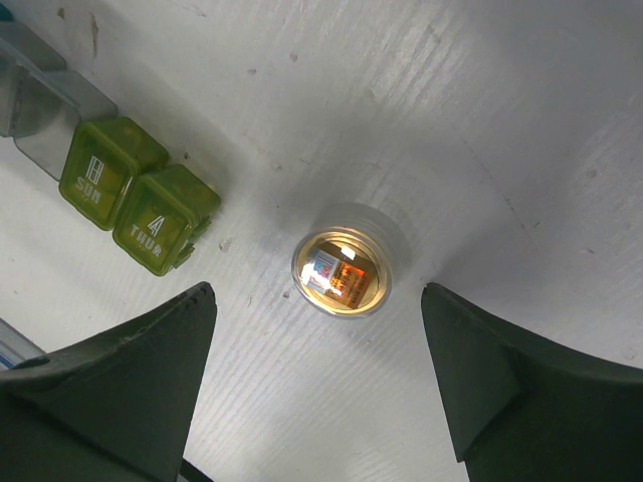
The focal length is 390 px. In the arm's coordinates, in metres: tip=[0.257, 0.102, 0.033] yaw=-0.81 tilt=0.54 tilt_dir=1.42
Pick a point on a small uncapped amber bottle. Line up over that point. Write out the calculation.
Small uncapped amber bottle: pixel (342, 273)
Spot straight below the gripper: (319, 289)
Error right in the picture ≈ 0.009 m
Error up in the picture ≈ 0.008 m
Picture right, in the arm's axes = (cos(yaw), sin(yaw)) = (cos(-0.81), sin(-0.81)) = (0.689, -0.724)
Picture up, in the arm's axes = (-sin(yaw), cos(yaw)) = (0.724, 0.689)
Move = error right × picture right + error up × picture up = 0.009 × (0.689, -0.724) + 0.008 × (0.724, 0.689) = (0.012, -0.001) m
Target = tip + move = (0.257, 0.102) + (0.012, -0.001) = (0.269, 0.101) m
Distance to move = √(0.012² + (-0.001)²) = 0.012 m
Lined up before the move (within 0.02 m)? 0.012 < 0.02, so yes
